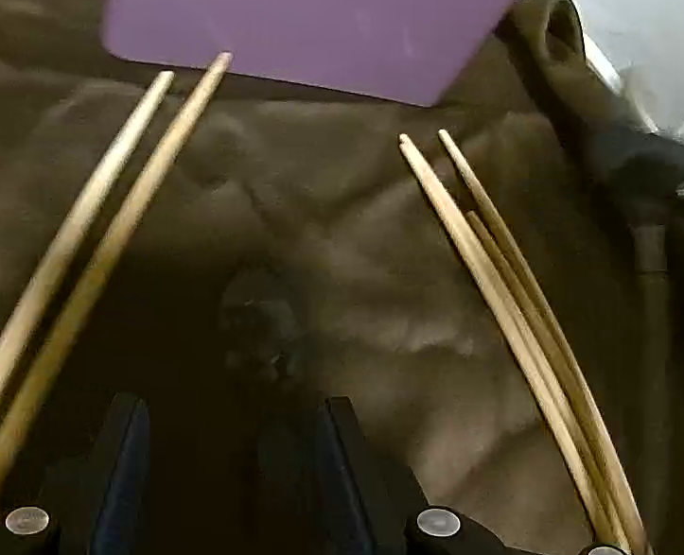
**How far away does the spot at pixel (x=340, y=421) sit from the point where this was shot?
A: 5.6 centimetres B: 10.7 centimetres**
B

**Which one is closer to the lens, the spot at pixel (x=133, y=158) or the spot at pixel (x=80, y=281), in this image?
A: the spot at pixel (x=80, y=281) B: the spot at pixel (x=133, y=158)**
A

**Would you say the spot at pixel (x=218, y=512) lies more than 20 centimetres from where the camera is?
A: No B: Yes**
A

